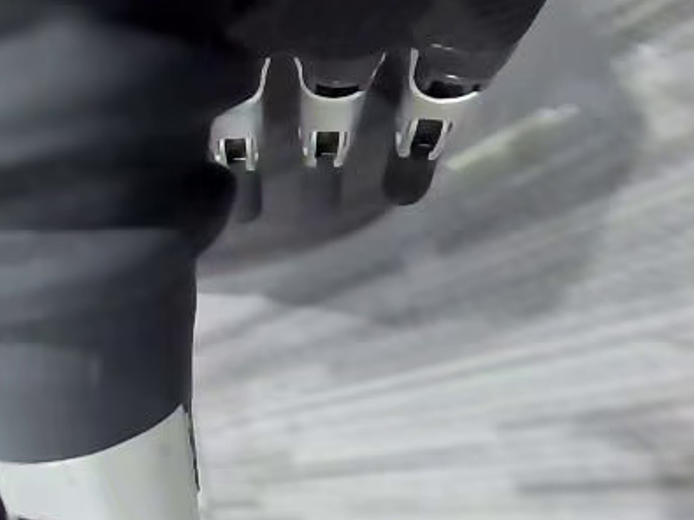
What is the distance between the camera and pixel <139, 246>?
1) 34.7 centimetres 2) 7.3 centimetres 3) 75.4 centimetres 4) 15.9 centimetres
2) 7.3 centimetres
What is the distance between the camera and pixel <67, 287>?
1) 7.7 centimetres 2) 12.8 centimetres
1) 7.7 centimetres
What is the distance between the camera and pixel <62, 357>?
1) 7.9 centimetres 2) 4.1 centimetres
1) 7.9 centimetres
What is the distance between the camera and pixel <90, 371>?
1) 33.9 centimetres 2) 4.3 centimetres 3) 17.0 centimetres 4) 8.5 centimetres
4) 8.5 centimetres
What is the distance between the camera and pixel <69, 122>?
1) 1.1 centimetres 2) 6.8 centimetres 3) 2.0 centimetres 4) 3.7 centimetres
2) 6.8 centimetres
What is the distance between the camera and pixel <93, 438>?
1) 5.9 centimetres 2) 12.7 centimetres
2) 12.7 centimetres
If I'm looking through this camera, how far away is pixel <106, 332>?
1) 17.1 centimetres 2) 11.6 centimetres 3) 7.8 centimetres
3) 7.8 centimetres
